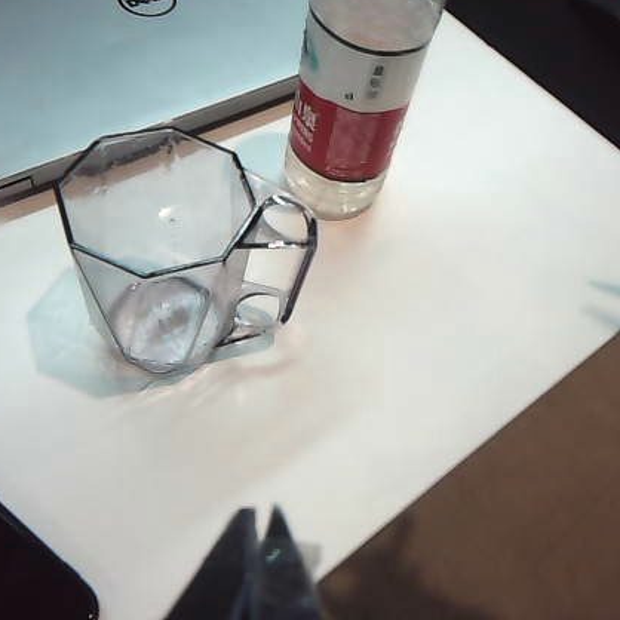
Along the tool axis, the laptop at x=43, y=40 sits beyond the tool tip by 0.39 meters.
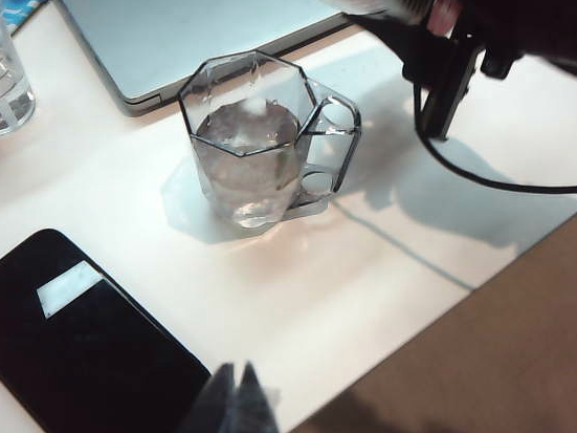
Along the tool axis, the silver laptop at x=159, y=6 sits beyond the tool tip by 0.40 meters.
